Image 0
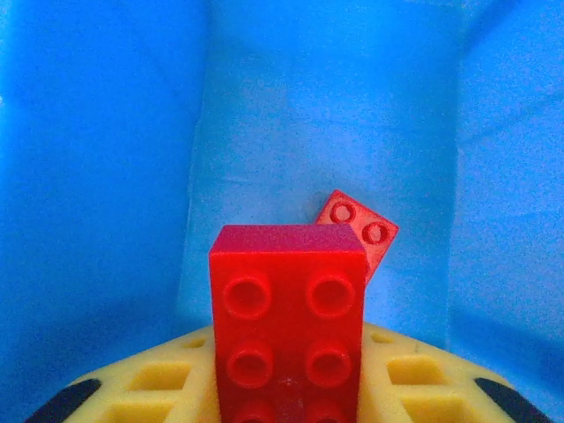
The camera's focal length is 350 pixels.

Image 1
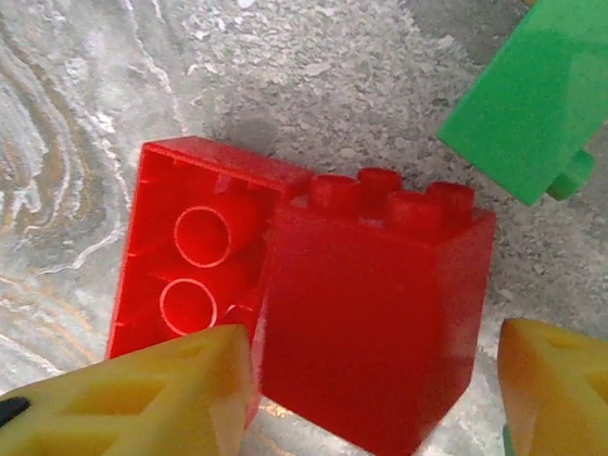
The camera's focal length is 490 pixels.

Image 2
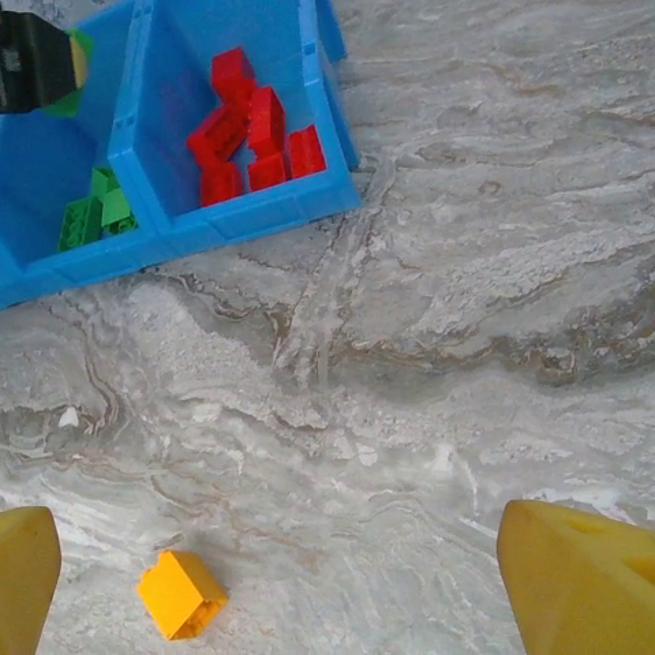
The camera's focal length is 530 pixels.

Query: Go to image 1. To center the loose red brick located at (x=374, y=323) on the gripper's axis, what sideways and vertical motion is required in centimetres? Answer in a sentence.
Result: The end effector points straight at the loose red brick located at (x=374, y=323) after shifting 0 cm to the left and 1 cm up.
